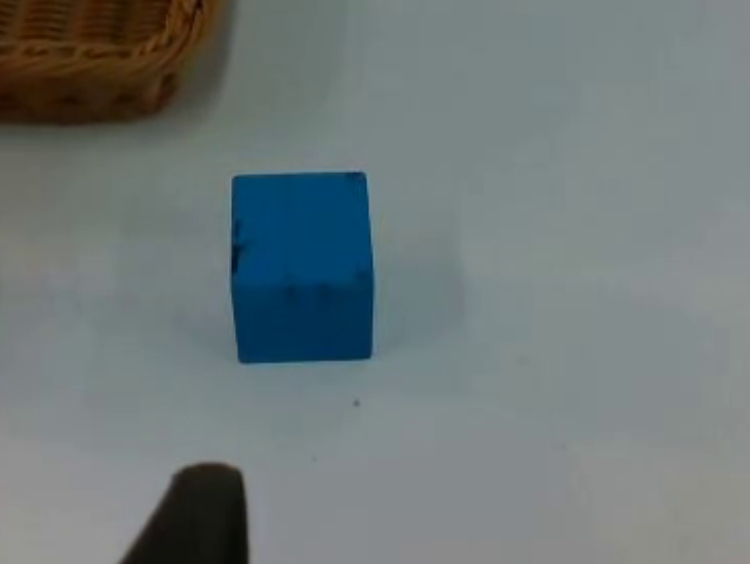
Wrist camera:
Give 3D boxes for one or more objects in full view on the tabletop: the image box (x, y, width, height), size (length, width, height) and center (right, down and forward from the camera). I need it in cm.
- blue cube: [232, 172, 141, 191], [4.9, 4.8, 5.1], [-2.6, -0.3, 45.3] cm

